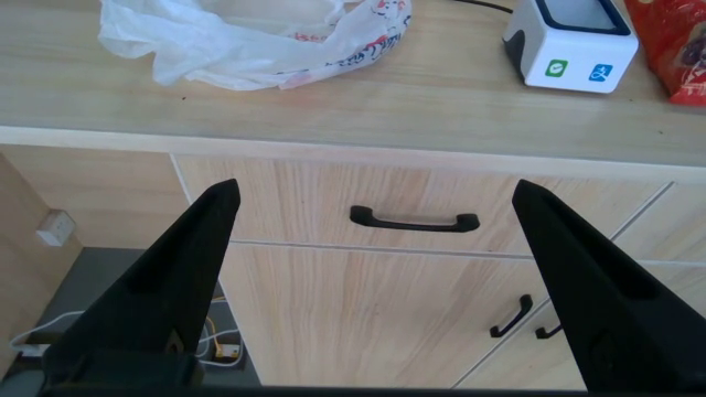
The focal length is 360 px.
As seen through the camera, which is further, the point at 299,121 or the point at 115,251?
the point at 115,251

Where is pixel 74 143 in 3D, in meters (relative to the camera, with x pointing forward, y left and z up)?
(0.295, 0.228, 0.052)

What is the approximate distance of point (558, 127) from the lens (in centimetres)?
34.0

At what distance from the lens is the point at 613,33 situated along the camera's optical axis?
355 mm

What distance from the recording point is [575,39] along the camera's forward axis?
0.35 m

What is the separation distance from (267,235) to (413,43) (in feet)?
0.92

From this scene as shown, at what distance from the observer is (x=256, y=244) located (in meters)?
0.41

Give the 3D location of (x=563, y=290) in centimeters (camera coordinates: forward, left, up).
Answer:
(10.1, -5.8, -2.3)

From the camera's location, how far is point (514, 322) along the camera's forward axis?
52.6cm

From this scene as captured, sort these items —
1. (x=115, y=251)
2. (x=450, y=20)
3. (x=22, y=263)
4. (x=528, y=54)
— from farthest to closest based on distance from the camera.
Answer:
(x=115, y=251) → (x=22, y=263) → (x=450, y=20) → (x=528, y=54)

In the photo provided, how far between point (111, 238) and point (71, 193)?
225 mm

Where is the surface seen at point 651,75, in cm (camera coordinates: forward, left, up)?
(41.4, -34.1, 15.2)

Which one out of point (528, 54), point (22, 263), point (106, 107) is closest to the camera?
point (106, 107)

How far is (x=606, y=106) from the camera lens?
0.37m

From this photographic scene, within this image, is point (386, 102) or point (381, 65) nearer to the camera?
point (386, 102)

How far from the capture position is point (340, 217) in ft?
1.20

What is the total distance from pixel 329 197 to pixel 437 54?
215 mm

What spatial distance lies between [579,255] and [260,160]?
0.26 metres

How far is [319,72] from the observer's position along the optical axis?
0.33 meters

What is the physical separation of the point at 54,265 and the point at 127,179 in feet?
1.33

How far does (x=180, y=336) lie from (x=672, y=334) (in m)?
0.10

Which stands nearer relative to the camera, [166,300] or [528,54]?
[166,300]

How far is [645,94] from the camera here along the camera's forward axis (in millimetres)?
393
